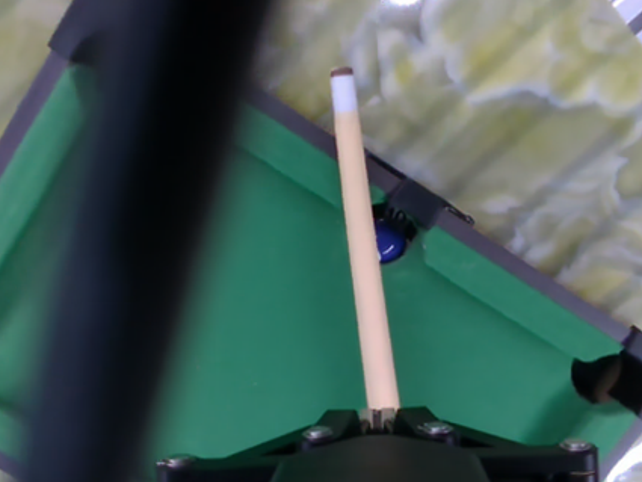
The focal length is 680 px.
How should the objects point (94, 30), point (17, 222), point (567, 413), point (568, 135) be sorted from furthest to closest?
point (568, 135) > point (567, 413) > point (17, 222) > point (94, 30)

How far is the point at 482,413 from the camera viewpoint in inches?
14.59

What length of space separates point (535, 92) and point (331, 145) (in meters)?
0.143

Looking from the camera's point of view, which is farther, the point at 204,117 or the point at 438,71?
the point at 438,71

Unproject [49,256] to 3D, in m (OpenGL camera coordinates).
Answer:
(-0.135, -0.008, -0.356)

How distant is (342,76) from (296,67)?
0.279 feet

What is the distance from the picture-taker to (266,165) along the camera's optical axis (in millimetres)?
348

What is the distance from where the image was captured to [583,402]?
368mm

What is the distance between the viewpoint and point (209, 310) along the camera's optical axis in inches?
14.30

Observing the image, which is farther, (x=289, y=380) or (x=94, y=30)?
(x=289, y=380)

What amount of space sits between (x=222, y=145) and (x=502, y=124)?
0.165 meters

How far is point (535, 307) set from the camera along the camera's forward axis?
34.1 centimetres

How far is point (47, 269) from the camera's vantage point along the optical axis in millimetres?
358

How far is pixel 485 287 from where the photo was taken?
1.117 feet

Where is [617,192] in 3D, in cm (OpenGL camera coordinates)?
(18.0, 3.0, -40.3)

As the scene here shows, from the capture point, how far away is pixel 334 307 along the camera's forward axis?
1.187 ft

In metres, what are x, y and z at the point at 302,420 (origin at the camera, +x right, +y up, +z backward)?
(-0.010, -0.098, -0.373)

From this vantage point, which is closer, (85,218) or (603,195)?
(85,218)

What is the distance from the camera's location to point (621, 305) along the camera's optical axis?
415 mm

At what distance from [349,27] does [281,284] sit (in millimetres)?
150

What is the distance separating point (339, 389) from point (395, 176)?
11.9 cm

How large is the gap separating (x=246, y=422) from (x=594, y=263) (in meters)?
0.228

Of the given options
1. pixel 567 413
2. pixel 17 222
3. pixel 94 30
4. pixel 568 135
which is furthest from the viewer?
pixel 568 135
